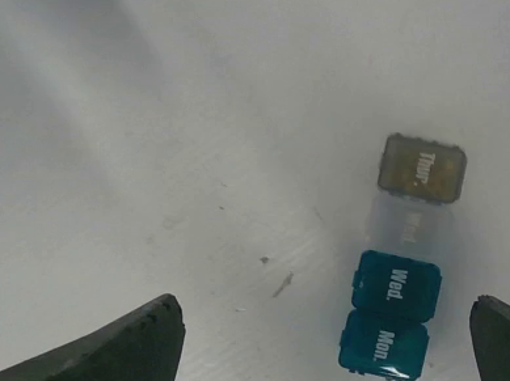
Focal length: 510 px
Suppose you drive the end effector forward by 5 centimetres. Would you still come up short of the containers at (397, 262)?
yes

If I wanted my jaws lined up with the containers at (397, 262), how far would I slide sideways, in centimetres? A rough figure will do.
Roughly 3 centimetres right.

